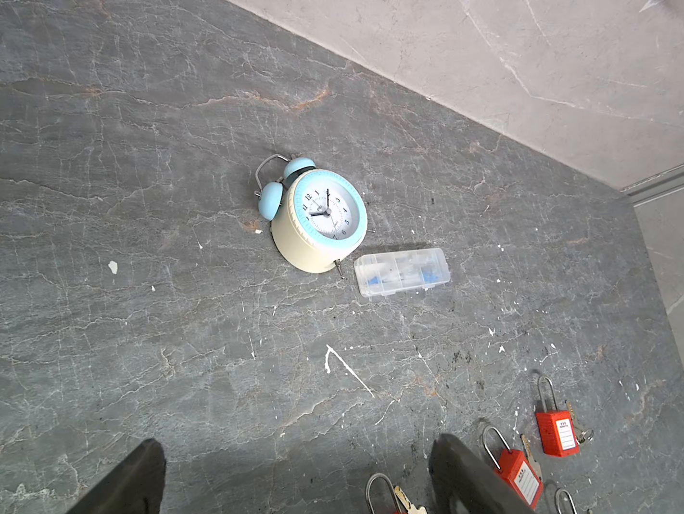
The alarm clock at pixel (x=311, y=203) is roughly 3.5 inches across.
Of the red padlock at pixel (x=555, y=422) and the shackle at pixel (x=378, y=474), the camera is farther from the red padlock.
